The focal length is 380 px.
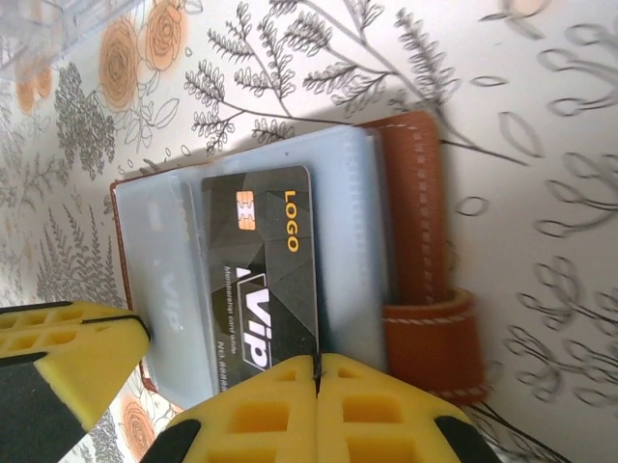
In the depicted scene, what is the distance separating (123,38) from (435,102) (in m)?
0.155

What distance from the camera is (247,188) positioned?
104mm

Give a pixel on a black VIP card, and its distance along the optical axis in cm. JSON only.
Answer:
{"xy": [261, 280], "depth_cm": 10.4}

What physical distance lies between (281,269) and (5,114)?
0.337 metres

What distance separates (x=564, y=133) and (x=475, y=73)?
0.022 metres

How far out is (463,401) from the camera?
0.256ft

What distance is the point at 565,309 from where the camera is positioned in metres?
0.074

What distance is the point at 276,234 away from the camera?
0.098 meters

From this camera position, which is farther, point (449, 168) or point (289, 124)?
point (289, 124)

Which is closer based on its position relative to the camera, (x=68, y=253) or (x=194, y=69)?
(x=194, y=69)

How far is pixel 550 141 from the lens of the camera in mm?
72

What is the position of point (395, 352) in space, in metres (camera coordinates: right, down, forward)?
(0.018, 0.026, 0.082)

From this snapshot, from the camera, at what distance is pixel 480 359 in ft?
0.263

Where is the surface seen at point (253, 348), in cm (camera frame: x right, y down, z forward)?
(-1.7, 3.5, 11.1)

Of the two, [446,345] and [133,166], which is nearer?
[446,345]

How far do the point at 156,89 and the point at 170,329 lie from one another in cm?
10.0

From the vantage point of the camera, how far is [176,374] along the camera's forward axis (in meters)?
0.153

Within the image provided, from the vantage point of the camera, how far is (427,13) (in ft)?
0.277
